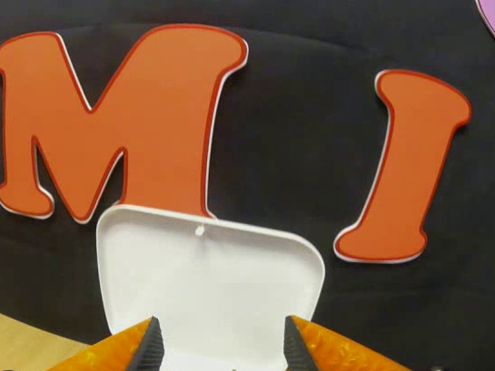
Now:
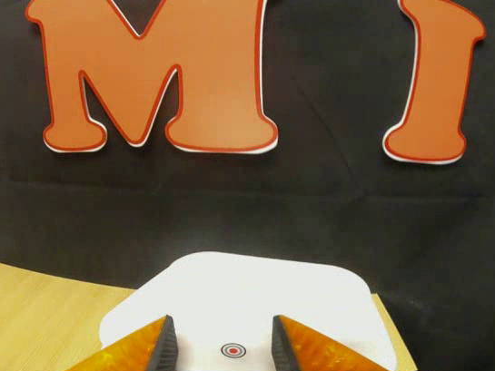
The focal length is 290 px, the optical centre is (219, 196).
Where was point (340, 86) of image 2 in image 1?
[294, 182]
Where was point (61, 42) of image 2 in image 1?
[19, 100]
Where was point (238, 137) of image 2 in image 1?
hidden
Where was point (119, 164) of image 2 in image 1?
[66, 235]
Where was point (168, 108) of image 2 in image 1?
[113, 190]
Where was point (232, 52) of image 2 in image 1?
[181, 138]
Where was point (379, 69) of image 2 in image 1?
[342, 163]
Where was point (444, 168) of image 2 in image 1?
[400, 265]
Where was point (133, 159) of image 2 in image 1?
[79, 232]
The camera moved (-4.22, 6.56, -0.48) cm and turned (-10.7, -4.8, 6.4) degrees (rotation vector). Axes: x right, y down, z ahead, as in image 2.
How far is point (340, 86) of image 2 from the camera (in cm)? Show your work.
Match in image 1: (294, 182)
Lens distortion: too large to triangulate
Depth by eye ≈ 31.2 cm
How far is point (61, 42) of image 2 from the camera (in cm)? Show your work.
Match in image 1: (19, 100)
Lens distortion: too large to triangulate
Depth by eye ≈ 28.4 cm
